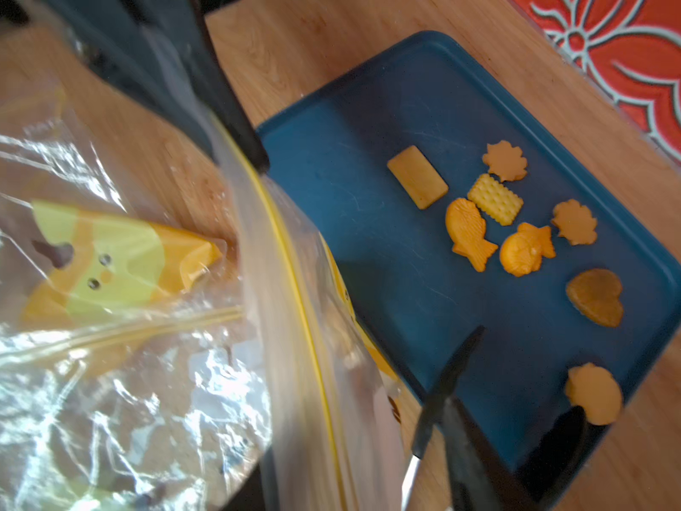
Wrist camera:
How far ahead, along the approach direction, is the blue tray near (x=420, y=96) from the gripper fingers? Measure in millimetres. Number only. 291
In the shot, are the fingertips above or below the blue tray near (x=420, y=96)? below
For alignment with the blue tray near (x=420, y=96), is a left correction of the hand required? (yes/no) no
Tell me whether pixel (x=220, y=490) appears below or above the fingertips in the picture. below
